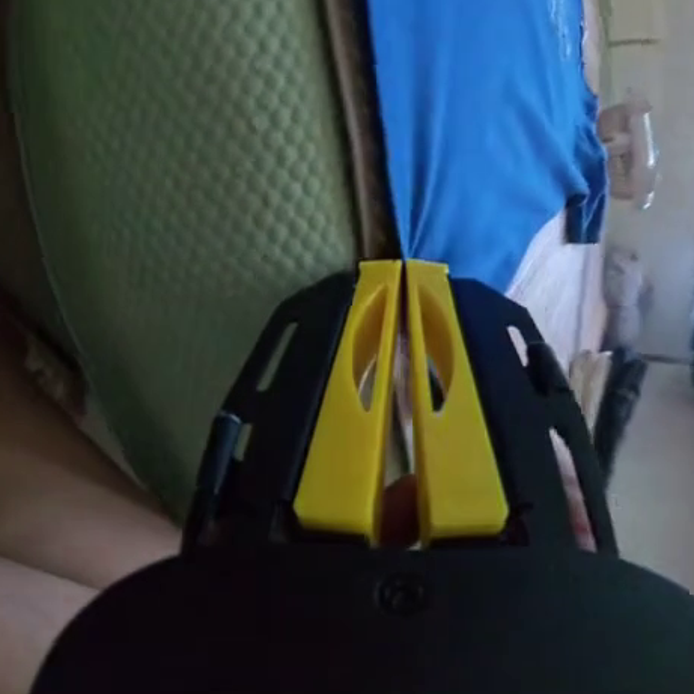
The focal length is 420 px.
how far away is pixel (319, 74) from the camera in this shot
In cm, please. Roughly 16.7cm from the viewpoint.
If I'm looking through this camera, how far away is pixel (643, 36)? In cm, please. About 147.4cm from the camera.
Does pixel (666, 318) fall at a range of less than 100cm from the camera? No
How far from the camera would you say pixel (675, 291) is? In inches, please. I'd say 84.8in.
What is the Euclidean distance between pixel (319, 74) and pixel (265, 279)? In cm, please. Close to 9.8cm.
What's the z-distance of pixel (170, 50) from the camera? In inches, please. 5.4in or so.
